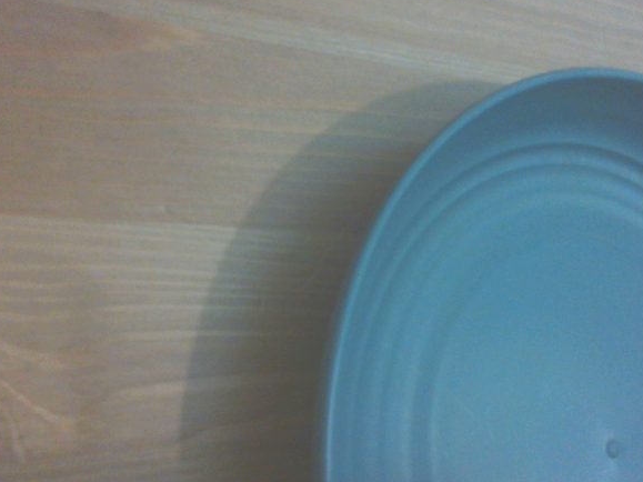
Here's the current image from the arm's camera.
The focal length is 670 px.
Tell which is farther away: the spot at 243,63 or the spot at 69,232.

spot at 243,63

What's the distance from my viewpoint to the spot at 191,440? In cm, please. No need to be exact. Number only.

14

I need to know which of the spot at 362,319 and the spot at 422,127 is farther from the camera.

spot at 422,127

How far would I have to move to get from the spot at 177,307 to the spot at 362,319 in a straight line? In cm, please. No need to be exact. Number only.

4

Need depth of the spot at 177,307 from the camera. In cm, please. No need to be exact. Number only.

14

